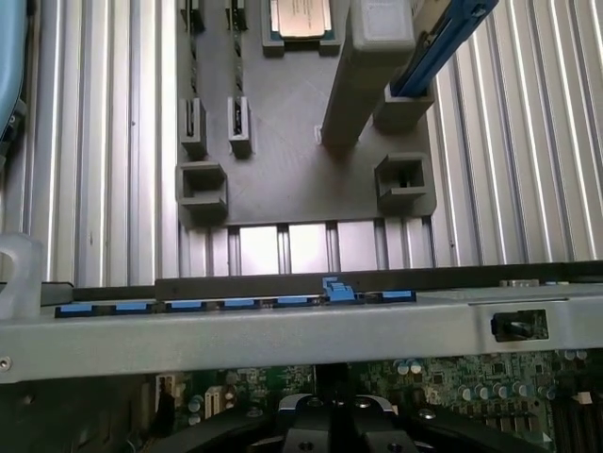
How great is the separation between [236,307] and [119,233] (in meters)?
0.199

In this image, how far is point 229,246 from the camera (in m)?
0.296

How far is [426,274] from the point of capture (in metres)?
0.281

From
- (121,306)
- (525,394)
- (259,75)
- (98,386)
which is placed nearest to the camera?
(121,306)

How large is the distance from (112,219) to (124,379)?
0.441 feet

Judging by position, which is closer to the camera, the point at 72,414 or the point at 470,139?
the point at 72,414

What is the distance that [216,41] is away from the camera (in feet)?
1.007

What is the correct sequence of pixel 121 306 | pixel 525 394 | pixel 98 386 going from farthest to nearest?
pixel 525 394, pixel 98 386, pixel 121 306

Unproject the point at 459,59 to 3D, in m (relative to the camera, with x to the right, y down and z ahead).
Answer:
(0.143, -0.154, 0.331)

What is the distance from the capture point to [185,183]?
0.850ft

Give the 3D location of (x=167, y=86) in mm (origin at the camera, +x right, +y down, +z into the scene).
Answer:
(-113, -122, 313)

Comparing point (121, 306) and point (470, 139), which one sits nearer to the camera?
point (121, 306)

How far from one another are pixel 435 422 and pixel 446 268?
202 millimetres

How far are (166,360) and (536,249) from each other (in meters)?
0.305

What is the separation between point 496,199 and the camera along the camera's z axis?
0.312 meters

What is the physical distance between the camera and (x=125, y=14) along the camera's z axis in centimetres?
32.1

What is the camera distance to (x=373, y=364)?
26.5cm

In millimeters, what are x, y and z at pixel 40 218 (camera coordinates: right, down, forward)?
(-206, -10, 289)

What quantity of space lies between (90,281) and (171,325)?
0.676 feet

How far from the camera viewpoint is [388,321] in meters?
0.120

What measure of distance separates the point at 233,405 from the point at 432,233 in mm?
200

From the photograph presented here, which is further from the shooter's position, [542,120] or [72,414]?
[542,120]

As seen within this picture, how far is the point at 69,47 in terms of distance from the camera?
31.3 centimetres
